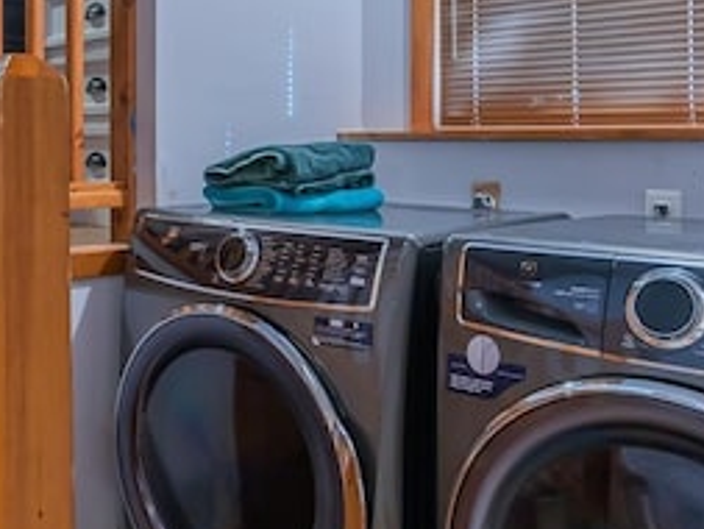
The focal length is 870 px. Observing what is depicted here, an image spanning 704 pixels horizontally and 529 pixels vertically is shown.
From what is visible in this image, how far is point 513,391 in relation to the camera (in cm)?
132

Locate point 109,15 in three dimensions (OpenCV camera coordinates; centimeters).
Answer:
(-56, -58, 192)

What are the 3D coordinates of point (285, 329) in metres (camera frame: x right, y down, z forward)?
(-0.12, 0.11, 1.52)

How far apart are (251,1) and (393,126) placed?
1.97 feet

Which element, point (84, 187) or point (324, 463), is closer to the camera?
point (324, 463)

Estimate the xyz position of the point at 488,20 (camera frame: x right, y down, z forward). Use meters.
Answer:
(0.36, -0.67, 2.40)

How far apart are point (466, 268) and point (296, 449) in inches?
19.0

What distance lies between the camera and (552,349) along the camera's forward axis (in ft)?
4.23

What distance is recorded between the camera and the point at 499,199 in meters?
2.25

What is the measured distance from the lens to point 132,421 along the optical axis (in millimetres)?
1753

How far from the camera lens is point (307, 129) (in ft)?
7.80

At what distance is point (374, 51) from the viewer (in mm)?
2549

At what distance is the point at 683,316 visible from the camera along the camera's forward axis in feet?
3.96

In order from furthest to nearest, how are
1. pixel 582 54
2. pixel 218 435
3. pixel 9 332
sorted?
pixel 582 54
pixel 218 435
pixel 9 332

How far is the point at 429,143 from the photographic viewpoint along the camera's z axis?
7.80ft

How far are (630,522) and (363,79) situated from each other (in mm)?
1591

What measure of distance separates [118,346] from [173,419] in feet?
0.78

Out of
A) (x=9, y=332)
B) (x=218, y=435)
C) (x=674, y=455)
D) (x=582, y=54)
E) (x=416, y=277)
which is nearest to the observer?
(x=9, y=332)

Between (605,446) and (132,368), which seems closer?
(605,446)

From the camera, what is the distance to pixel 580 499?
1312 mm

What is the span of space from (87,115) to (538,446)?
1501 millimetres

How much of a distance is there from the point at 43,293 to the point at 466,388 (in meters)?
0.72

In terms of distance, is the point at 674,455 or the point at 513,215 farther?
the point at 513,215
